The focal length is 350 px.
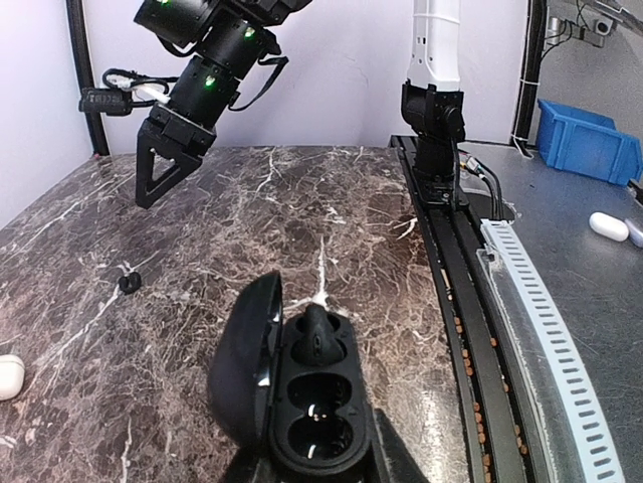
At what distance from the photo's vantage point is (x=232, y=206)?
1.528 ft

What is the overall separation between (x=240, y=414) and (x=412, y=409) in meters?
0.198

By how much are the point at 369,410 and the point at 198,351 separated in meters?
0.225

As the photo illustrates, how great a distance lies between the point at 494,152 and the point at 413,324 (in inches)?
20.01

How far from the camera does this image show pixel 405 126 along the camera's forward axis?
0.686 meters

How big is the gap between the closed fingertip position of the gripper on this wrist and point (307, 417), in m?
0.022

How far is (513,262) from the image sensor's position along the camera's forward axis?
1.125ft

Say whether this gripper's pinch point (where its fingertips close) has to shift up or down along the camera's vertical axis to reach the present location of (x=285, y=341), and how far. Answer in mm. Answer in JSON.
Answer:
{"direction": "up", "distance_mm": 26}

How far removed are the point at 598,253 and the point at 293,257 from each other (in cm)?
39.6

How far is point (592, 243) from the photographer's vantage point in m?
0.363

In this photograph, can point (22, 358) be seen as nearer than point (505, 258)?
Yes

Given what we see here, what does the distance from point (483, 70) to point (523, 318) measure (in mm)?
551

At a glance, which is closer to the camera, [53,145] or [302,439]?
[302,439]

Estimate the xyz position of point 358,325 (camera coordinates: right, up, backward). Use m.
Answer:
(0.038, -0.071, -0.289)

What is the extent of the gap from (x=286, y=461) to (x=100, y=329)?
0.977 feet

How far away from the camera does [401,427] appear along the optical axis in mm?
209

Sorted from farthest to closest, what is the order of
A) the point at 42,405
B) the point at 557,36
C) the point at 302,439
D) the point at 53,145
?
the point at 53,145
the point at 557,36
the point at 42,405
the point at 302,439

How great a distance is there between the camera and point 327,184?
0.508 metres

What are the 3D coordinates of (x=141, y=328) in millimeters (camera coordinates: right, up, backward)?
(-160, -79, -287)

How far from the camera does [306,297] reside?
1.046 feet

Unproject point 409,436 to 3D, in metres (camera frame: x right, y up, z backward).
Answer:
(0.065, -0.131, -0.203)

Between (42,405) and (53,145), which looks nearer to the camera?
(42,405)

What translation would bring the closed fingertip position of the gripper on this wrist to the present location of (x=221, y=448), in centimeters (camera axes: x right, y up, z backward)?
(-6.4, -8.4, -10.6)

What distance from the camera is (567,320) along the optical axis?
266 millimetres

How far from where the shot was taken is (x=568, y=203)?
0.453m

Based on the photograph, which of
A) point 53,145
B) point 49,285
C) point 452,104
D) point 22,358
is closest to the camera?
point 22,358

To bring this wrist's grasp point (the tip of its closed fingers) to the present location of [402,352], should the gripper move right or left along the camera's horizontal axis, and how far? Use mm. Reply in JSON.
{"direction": "right", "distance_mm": 69}
